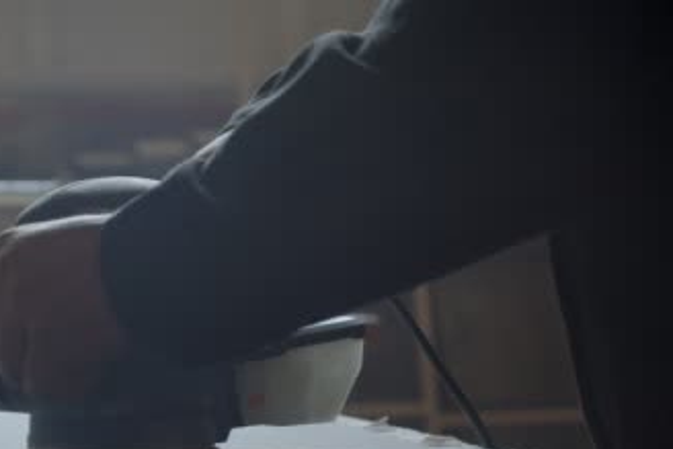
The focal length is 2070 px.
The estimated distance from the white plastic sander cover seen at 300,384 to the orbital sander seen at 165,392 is 0.12 m.
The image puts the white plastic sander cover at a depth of 1.33 m.
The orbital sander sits 1.25 m from the camera.
